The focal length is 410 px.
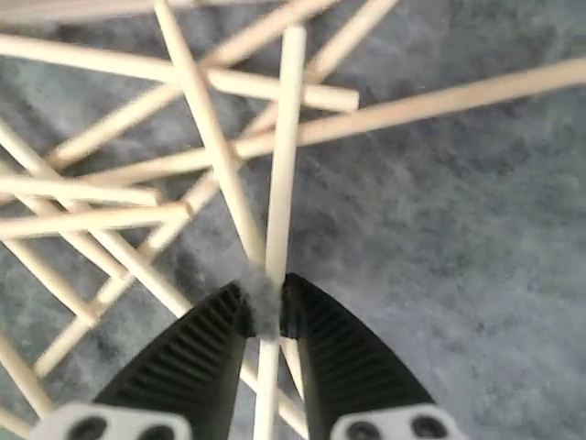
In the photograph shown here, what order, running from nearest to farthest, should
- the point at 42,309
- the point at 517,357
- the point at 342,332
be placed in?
the point at 342,332
the point at 517,357
the point at 42,309

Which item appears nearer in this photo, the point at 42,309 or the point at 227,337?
the point at 227,337

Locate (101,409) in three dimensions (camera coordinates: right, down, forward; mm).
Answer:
(-36, 34, 75)

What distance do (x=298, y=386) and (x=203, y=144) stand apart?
8.1cm

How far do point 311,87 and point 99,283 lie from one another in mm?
97

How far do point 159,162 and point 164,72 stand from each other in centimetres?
2.6

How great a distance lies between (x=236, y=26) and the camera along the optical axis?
0.387 ft

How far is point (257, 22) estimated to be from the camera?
0.382ft

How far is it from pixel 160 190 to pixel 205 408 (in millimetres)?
73

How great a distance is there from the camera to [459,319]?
127 millimetres

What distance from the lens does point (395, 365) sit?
93mm

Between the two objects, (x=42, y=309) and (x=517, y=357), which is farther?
(x=42, y=309)

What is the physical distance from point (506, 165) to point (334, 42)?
5.9 centimetres

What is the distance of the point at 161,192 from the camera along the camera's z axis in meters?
0.132

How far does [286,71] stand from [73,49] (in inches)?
2.51

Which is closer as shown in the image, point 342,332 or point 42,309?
point 342,332

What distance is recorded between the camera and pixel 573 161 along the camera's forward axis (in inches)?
4.45

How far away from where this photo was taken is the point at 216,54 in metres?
0.119

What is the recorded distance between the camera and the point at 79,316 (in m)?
0.142

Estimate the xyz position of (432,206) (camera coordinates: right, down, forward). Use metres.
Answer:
(0.038, -0.004, 0.121)

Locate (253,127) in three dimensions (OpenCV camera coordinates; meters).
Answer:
(-0.015, -0.028, 0.123)

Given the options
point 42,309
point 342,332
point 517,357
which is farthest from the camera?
point 42,309

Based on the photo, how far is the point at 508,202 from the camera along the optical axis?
11.8 cm
